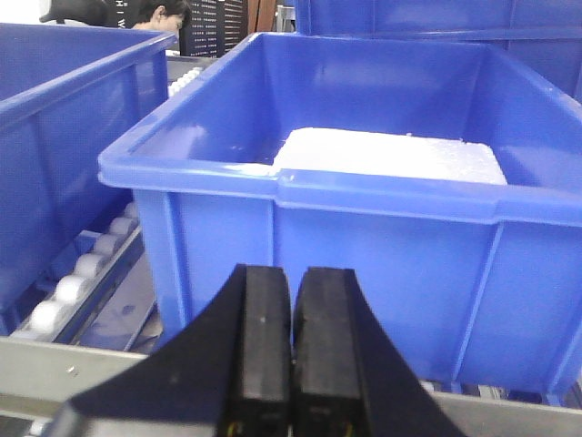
* **the spot at (31, 392) depth estimate:** 35.7 cm
* **the spot at (287, 109) observed depth:** 71.2 cm
* **depth of the spot at (278, 373):** 8.0 cm
* **camera proximity the spot at (412, 128) vs the spot at (574, 306):** the spot at (574, 306)
